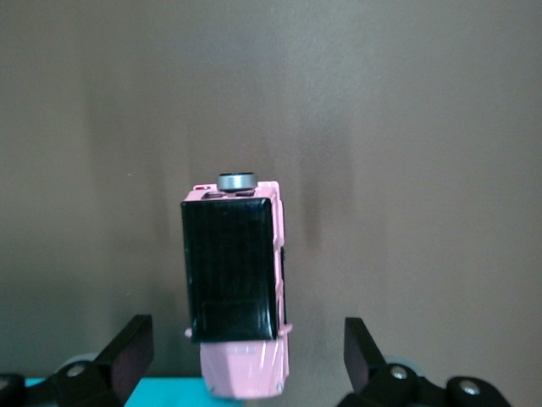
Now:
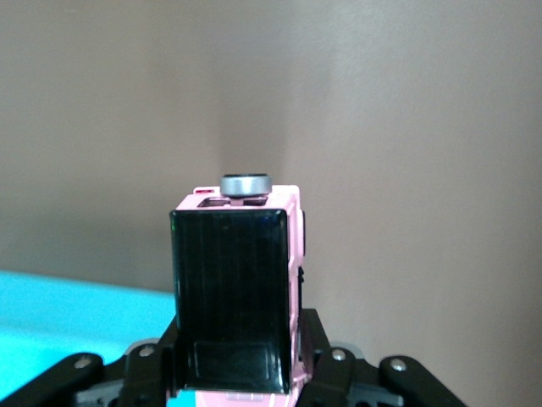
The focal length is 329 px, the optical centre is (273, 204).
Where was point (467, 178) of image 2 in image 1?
[485, 174]
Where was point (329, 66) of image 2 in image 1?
[288, 45]
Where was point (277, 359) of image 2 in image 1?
moved
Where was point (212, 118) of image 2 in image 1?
[141, 128]
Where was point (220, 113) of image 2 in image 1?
[150, 120]
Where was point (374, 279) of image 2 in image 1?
[380, 321]
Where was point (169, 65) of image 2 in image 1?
[76, 64]
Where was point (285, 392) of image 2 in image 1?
moved
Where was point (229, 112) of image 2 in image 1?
[162, 118]
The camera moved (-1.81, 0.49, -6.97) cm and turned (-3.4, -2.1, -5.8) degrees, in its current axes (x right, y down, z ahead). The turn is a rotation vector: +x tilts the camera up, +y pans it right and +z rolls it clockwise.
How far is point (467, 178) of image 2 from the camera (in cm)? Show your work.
Match in image 1: (485, 174)
Lens distortion: small
Corrected for the turn = (485, 174) rotated by (3.4, 2.1, 5.8) degrees = (507, 176)
Disparity in x = 507 − 467 = 40 px
Pixels from centre = 507 − 273 = 234 px
Depth = (focal length × move right − pixels from centre × move ahead) / disparity = (329 × (-1.81) − 234 × (-6.97)) / 40 = (-595.49 − (-1630.98)) / 40 = 1035.49 / 40 = 25.9 cm
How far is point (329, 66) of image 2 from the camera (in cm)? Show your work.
Match in image 1: (288, 45)
Lens distortion: small
Corrected for the turn = (288, 45) rotated by (3.4, 2.1, 5.8) degrees = (318, 23)
Disparity in y = 23 − 66 = -43 px
Pixels from centre = 23 − 204 = -181 px
Depth = (focal length × move down − pixels from centre × move ahead) / disparity = (329 × 0.49 − (-181) × (-6.97)) / (-43) = (161.21 − 1261.57) / (-43) = -1100.36 / (-43) = 25.6 cm
